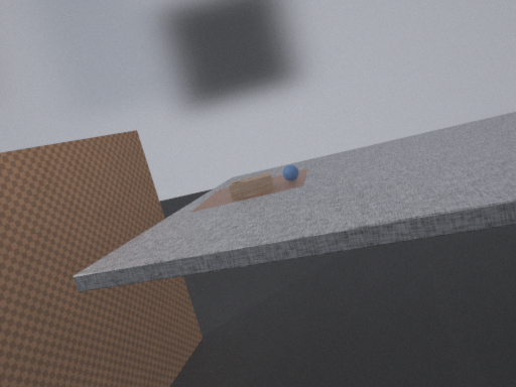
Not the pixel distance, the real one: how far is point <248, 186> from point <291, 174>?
111 mm

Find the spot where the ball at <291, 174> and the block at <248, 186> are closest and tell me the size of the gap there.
29 mm

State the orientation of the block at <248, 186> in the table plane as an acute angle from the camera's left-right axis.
1 deg

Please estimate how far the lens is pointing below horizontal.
10 deg

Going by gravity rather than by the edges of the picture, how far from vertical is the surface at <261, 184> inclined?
0 deg

